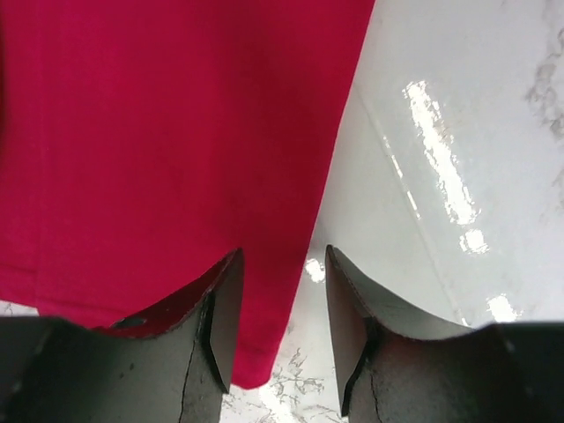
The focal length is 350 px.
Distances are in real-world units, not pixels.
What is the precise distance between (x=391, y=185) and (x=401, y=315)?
0.242 ft

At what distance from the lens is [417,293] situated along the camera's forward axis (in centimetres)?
15.8

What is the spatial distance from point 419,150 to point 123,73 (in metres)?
0.12

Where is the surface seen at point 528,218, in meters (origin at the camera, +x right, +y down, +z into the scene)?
(0.099, 0.002, 0.141)

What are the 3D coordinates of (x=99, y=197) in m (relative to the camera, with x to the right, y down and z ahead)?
(-0.086, -0.007, 0.158)

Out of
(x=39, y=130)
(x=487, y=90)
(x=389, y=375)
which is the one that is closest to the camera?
(x=389, y=375)

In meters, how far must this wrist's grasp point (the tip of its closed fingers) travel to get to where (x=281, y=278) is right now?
0.02

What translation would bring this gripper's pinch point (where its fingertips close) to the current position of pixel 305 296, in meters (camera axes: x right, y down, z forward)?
(0.010, 0.021, 0.016)

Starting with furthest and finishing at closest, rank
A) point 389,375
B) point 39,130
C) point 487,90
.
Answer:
point 39,130 → point 487,90 → point 389,375

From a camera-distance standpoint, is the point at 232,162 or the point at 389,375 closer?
the point at 389,375

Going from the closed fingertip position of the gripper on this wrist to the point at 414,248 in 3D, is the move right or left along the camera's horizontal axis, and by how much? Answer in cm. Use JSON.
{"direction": "right", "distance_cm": 5.7}

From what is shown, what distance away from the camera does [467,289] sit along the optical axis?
155mm

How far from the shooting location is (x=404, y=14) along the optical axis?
120mm

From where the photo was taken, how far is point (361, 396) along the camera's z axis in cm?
7.6

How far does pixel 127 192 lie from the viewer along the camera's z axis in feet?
0.51

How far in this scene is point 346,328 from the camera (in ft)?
0.31

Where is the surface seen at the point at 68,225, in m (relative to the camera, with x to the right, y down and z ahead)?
(-0.105, 0.006, 0.164)

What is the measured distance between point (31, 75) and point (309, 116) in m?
0.12

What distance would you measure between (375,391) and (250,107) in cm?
10.6

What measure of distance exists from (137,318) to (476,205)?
0.13 metres

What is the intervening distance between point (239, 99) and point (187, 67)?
0.02 meters

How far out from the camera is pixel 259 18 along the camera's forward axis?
12.1 centimetres

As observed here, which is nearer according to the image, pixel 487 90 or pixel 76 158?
pixel 487 90

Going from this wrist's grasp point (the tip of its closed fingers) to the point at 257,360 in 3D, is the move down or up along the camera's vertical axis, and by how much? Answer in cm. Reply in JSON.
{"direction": "down", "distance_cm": 5.6}

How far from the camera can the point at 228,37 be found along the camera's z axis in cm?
12.5

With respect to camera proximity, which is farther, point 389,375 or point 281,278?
point 281,278

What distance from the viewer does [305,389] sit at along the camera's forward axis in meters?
0.19
